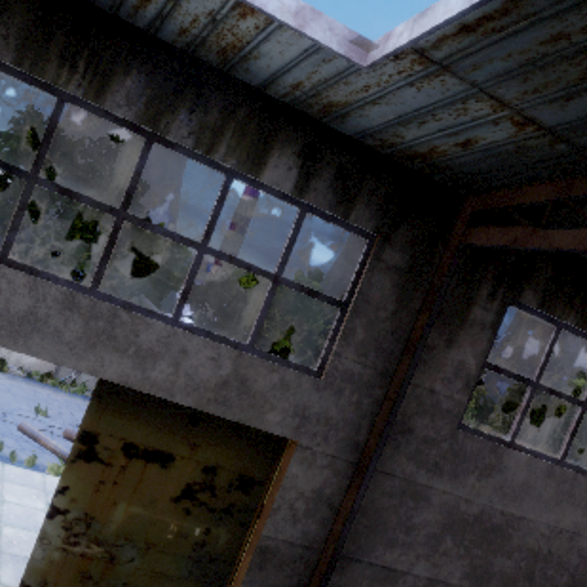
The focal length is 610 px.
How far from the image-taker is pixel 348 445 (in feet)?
28.8

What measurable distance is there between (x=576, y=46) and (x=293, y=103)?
3231 millimetres

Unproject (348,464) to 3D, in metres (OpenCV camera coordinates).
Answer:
(0.71, 2.44, 8.81)

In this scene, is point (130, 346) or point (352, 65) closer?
point (352, 65)

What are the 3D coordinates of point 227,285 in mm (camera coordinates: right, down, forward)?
(-3260, -303, 28228)

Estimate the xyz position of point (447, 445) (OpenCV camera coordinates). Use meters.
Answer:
(2.18, 2.28, 9.52)

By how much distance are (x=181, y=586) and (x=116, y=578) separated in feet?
3.07

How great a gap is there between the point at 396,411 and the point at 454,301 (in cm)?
182

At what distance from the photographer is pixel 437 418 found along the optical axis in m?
9.38

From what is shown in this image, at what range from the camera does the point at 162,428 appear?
7.75 m

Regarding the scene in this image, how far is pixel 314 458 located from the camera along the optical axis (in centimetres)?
856

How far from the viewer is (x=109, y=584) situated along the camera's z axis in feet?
25.2

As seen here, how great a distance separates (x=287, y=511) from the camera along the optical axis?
8.47m

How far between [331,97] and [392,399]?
4131 millimetres

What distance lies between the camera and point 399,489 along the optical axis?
9.24 metres

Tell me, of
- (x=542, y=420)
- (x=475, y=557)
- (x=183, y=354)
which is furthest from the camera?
(x=542, y=420)

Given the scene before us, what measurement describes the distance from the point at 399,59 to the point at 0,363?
1964 cm

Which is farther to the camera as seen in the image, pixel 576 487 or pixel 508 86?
pixel 576 487

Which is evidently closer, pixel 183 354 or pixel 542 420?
pixel 183 354

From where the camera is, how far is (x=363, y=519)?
29.7 feet

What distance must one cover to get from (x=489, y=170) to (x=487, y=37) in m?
2.70

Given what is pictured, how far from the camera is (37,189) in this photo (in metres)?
24.0

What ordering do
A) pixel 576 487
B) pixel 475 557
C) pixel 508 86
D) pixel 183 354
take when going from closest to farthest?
pixel 508 86 → pixel 183 354 → pixel 475 557 → pixel 576 487
